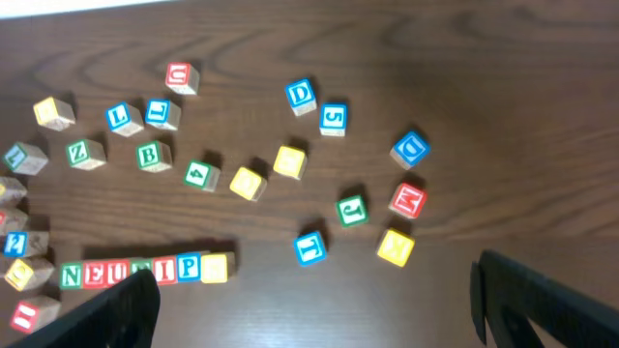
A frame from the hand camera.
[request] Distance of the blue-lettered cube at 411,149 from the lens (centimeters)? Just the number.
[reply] 35.3
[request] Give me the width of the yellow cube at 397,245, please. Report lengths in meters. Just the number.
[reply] 0.031
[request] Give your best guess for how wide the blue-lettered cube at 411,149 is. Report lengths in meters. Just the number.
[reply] 0.038
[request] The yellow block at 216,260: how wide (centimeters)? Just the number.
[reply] 3.0
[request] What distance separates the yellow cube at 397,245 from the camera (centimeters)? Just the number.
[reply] 33.9
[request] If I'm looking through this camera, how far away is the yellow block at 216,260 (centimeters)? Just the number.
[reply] 35.9
